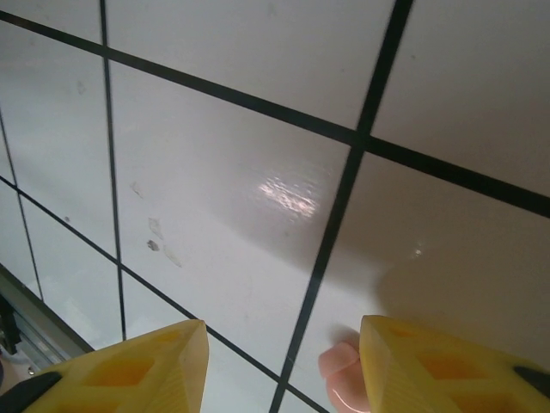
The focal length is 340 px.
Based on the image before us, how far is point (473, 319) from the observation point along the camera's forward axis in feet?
0.273

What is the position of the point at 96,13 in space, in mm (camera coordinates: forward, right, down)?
(118, -62, -69)

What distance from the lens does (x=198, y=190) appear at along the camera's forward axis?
0.121 m

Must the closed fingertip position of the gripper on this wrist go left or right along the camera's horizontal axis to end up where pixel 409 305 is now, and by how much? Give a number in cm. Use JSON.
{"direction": "right", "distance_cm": 3.4}

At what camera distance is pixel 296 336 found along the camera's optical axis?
0.120 metres

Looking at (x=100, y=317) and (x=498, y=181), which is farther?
(x=100, y=317)

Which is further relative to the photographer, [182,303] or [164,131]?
[182,303]

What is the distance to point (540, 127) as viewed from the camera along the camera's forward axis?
63mm

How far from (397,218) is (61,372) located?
8.0 centimetres

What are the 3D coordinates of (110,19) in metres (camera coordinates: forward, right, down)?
(0.115, -0.056, -0.065)

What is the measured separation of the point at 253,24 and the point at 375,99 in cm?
3.8

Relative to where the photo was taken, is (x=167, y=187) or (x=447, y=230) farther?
(x=167, y=187)

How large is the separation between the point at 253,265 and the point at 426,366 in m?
0.064

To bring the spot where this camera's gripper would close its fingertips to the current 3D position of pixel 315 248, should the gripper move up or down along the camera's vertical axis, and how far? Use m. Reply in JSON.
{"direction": "up", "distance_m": 0.023}

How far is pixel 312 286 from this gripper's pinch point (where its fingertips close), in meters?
0.020

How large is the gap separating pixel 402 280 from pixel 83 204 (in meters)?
0.155

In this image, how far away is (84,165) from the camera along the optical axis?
0.517ft

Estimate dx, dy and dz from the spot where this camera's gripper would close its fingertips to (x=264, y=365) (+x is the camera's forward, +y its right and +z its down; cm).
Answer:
(4.3, -0.6, 2.8)

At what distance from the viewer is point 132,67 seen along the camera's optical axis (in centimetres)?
11.8

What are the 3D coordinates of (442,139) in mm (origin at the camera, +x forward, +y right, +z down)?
(73, 36, -15)

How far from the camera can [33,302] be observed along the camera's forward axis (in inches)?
10.97

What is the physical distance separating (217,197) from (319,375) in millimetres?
73

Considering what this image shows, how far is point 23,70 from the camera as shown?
158 mm

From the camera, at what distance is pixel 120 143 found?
0.136 m

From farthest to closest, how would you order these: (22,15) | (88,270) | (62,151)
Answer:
1. (88,270)
2. (62,151)
3. (22,15)

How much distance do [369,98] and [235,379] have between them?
5.13 inches

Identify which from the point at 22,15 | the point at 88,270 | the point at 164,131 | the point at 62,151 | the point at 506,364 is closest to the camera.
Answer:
the point at 506,364
